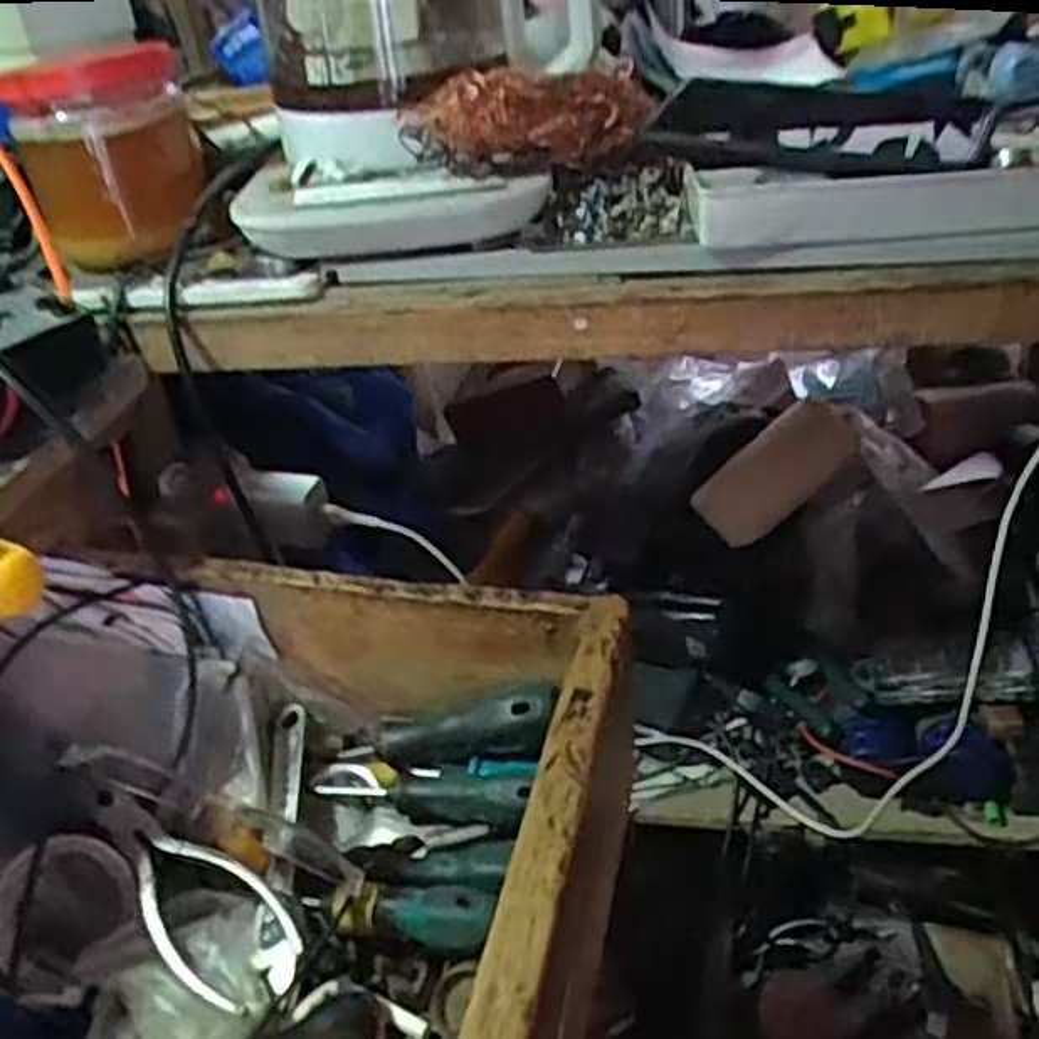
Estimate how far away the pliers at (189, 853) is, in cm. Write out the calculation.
Opposite edges: (79, 763), (279, 999)
Physical size parallel to the image plane ~ 13.0 cm
Size in pixels = sqrt((279 - 79)**2 + (999 - 763)**2) = 309 px
Focal length ~ 1020 px
Distance = focal length * physical size / size in pixels = 1020 * 13.0 / 309 = 42.9 cm
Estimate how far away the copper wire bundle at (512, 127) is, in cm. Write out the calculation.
Opposite edges: (399, 124), (652, 116)
Physical size parallel to the image plane ~ 12.7 cm
Size in pixels = sqrt((652 - 399)**2 + (124 - 116)**2) = 253 px
Distance = focal length * physical size / size in pixels = 1020 * 12.7 / 253 = 51.2 cm
